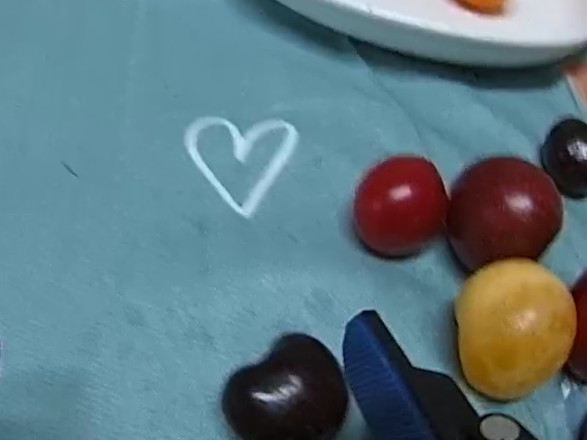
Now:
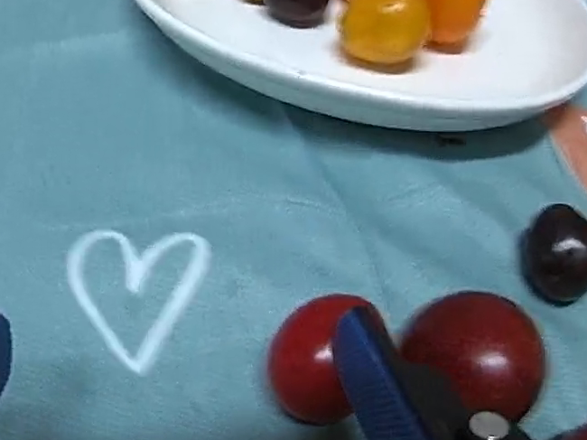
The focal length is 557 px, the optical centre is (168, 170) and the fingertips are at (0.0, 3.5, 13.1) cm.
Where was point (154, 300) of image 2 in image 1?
[257, 167]
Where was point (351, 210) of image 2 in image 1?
[408, 114]
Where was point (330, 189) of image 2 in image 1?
[390, 99]
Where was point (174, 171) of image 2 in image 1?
[266, 80]
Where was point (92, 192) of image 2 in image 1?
[200, 93]
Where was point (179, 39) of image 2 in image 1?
out of view
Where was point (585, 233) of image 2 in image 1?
out of view
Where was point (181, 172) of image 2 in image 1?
[272, 81]
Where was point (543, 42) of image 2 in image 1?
[563, 5]
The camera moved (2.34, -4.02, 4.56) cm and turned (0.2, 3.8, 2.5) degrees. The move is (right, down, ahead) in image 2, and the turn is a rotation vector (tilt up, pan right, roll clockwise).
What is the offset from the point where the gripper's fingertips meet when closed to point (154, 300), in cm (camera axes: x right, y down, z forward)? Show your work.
Match in image 1: (257, 167)
Lens distortion: small
With the camera's turn undone = (257, 167) rotated by (-0.2, -3.8, -2.5) degrees = (219, 166)
Disparity in y = 166 − 300 = -134 px
Pixels from centre = 166 − 170 = -4 px
Depth = (focal length × move down − pixels from centre × move ahead) / disparity = (557 × (-4.02) − (-4) × 4.56) / (-134) = (-2239.14 − (-18.24)) / (-134) = -2220.9 / (-134) = 16.6 cm
Right of the camera = (x − centre x) × depth / focal length = (154 − 168) × 16.6 / 557 = -0.4 cm
Down from the camera = (y − centre y) × depth / focal length = (300 − 170) × 16.6 / 557 = 3.9 cm
From the fingertips = (right, down, depth) − fingertips = (-0.4, 3.9, 16.6) − (0.0, 3.5, 13.1) = (-0.4, 0.4, 3.5) cm
Is that point where the fingertips would close? no
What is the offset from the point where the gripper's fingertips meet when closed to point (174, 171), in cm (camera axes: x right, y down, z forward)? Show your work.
Match in image 1: (266, 80)
Lens distortion: small
With the camera's turn undone = (266, 80) rotated by (-0.2, -3.8, -2.5) degrees = (224, 79)
Disparity in y = 79 − 171 = -92 px
Pixels from centre = 79 − 170 = -91 px
Depth = (focal length × move down − pixels from centre × move ahead) / disparity = (557 × (-4.02) − (-91) × 4.56) / (-92) = (-2239.14 − (-414.96)) / (-92) = -1824.18 / (-92) = 19.8 cm
Right of the camera = (x − centre x) × depth / focal length = (174 − 168) × 19.8 / 557 = 0.2 cm
Down from the camera = (y − centre y) × depth / focal length = (171 − 170) × 19.8 / 557 = 0.0 cm
From the fingertips = (right, down, depth) − fingertips = (0.2, 0.0, 19.8) − (0.0, 3.5, 13.1) = (0.2, -3.5, 6.7) cm
Is that point where the fingertips would close? no
